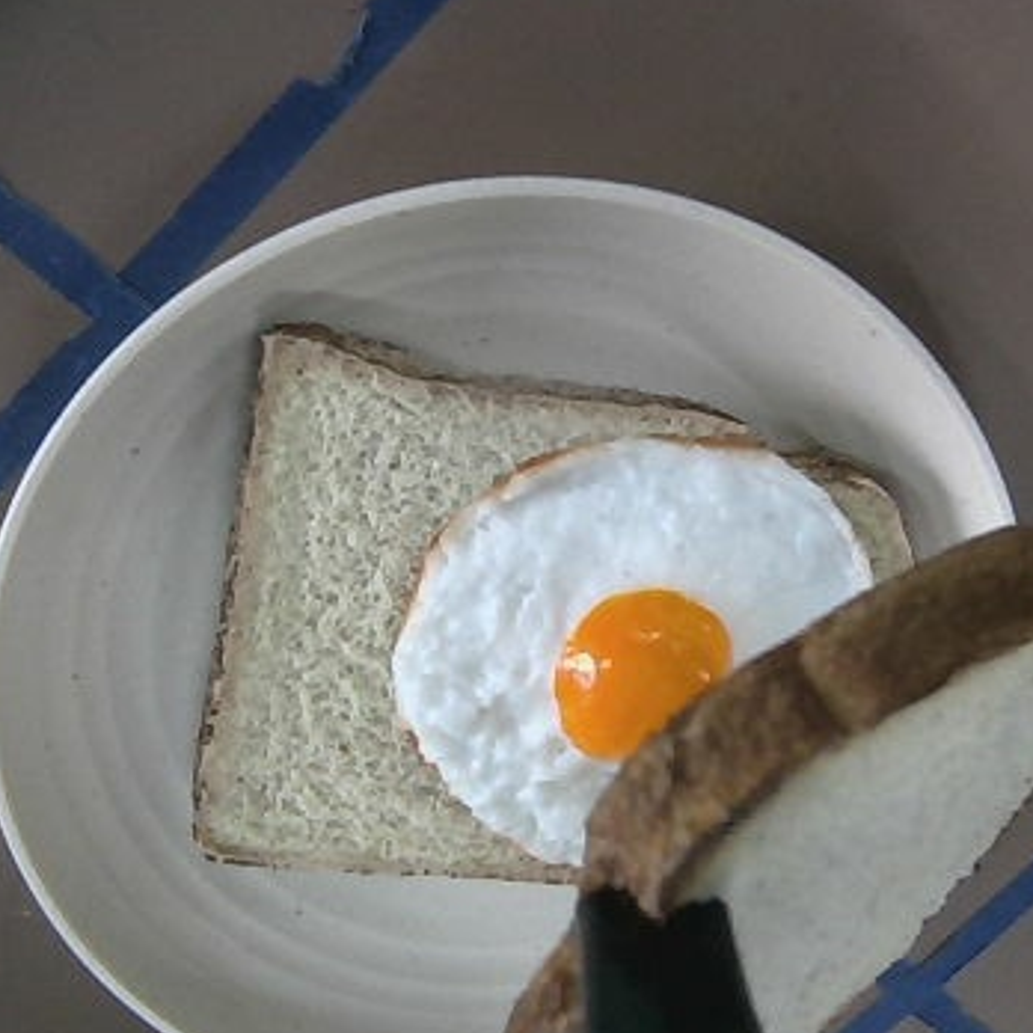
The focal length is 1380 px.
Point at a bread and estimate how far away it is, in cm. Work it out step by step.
Pixel: (850, 773)
Edges: (728, 902), (1032, 530)
Span in pixels = √((1032 − 728)² + (902 − 530)²) = 480 px
Physical span ≈ 5.5 cm
Depth = focal length × physical span ÷ span in pixels = 1380 × 5.5 ÷ 480 = 15.8 cm
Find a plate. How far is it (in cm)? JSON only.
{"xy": [328, 986], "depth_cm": 29.5}
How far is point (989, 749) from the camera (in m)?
0.162
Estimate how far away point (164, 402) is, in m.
0.248
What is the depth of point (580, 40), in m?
0.249
